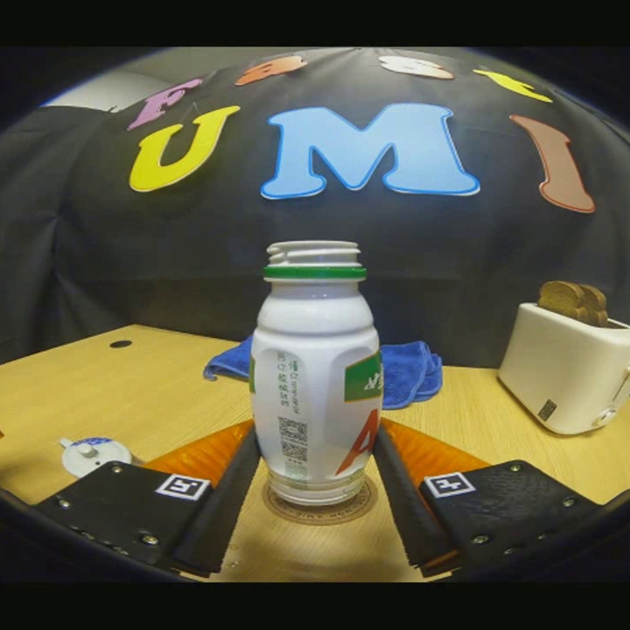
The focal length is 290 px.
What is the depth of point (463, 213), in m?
0.353
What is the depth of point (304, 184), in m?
0.421
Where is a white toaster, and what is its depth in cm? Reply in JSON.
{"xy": [547, 374], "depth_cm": 23.5}
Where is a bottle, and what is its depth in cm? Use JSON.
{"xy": [314, 342], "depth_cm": 9.7}
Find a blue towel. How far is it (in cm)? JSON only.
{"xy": [232, 364], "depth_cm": 38.9}
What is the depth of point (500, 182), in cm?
30.8
